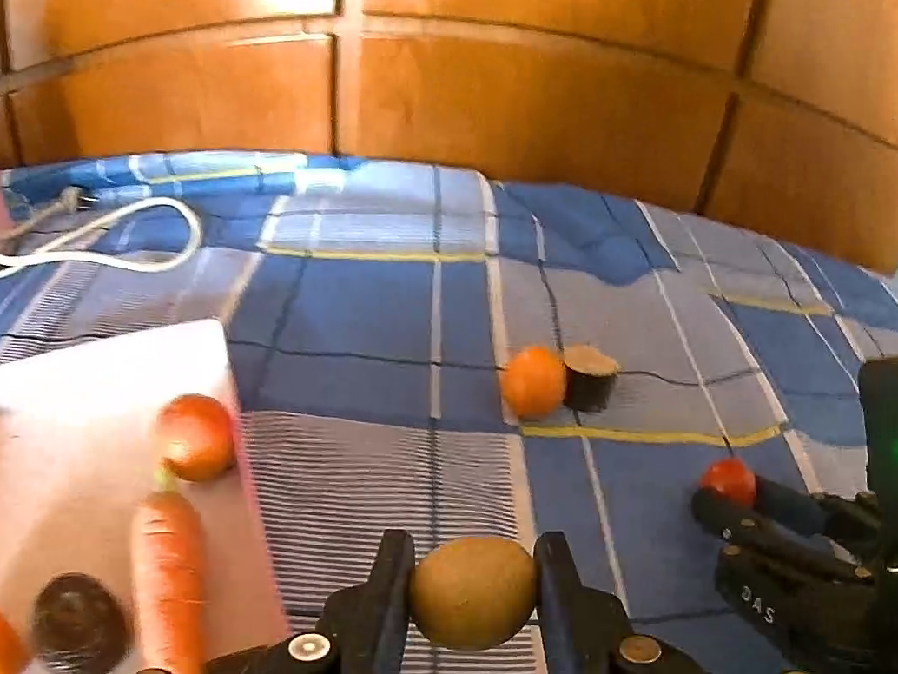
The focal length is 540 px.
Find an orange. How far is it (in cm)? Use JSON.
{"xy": [535, 374], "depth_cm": 27.0}
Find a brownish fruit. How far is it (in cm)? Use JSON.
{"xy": [472, 590], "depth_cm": 10.3}
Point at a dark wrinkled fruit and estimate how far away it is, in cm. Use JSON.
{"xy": [76, 617], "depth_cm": 14.1}
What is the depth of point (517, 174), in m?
0.491
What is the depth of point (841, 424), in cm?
31.5
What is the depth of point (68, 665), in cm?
13.0
